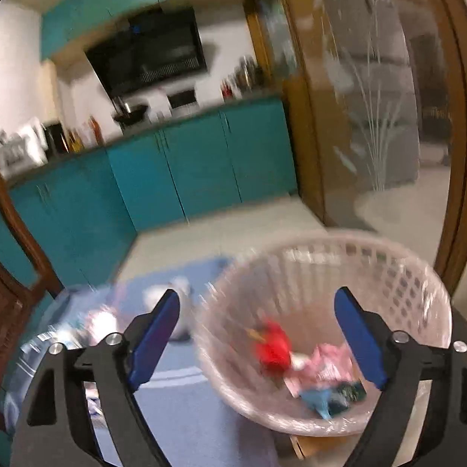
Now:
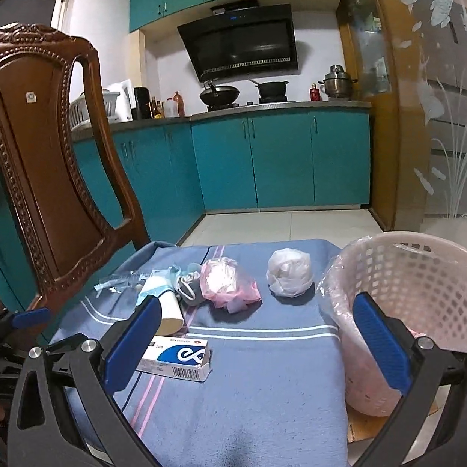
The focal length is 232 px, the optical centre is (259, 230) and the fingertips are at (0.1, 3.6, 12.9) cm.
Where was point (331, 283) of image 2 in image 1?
[199, 325]
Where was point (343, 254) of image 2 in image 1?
[218, 283]
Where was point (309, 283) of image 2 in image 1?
[189, 320]
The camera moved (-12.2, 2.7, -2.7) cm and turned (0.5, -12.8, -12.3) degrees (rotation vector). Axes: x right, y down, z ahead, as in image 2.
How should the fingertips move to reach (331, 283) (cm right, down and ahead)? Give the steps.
Same point in image 1: (199, 325)
Lens distortion: too large to triangulate
Depth ≈ 26.9 cm
Right of the camera ≈ 8.8 cm
Down from the camera ≈ 6.6 cm
Offset = (right, down, depth) − fingertips = (8.8, 6.6, 26.9) − (0.1, 3.6, 12.9) = (8.7, 3.0, 14.0) cm
Between the fingers? no
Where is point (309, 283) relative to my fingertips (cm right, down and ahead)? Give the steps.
Same point in image 1: (189, 320)
Lens distortion: too large to triangulate
Depth ≈ 30.8 cm
Right of the camera ≈ 6.9 cm
Down from the camera ≈ 7.3 cm
Offset = (right, down, depth) − fingertips = (6.9, 7.3, 30.8) − (0.1, 3.6, 12.9) = (6.8, 3.7, 17.9) cm
Between the fingers? no
